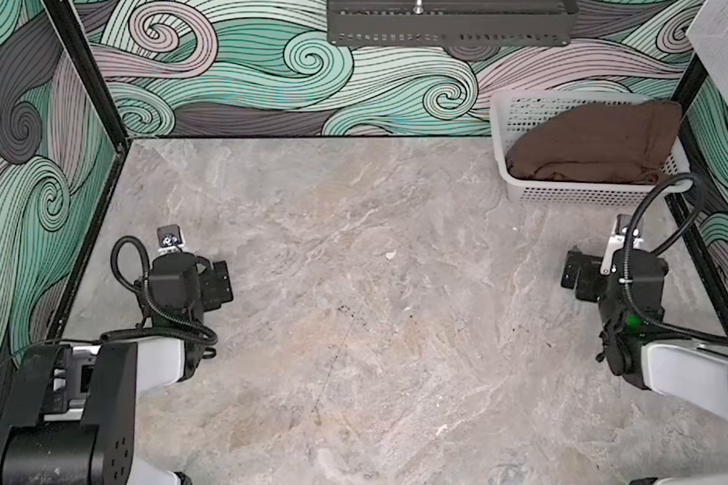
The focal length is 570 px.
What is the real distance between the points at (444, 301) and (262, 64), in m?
0.591
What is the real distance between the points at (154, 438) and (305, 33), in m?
0.744
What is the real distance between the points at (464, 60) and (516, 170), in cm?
24.8
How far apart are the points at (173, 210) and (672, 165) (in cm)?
97.2
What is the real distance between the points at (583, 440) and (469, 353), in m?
0.205
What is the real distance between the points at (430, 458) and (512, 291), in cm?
31.9
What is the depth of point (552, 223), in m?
1.107
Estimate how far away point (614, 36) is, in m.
1.107
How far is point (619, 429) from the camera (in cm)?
85.0
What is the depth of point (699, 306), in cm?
99.2
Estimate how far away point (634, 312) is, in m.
0.702
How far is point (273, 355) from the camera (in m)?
0.925
